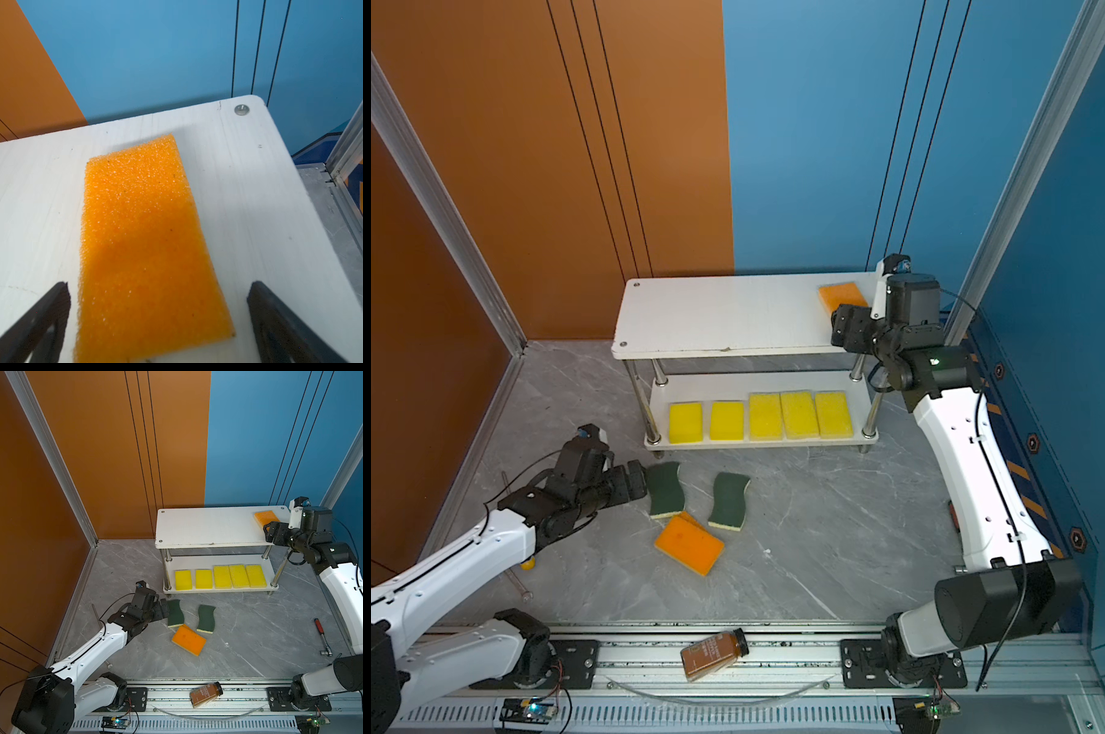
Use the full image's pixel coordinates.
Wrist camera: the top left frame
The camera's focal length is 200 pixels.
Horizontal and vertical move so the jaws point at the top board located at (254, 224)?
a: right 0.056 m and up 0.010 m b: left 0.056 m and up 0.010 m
a
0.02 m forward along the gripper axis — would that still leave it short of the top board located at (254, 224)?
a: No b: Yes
b
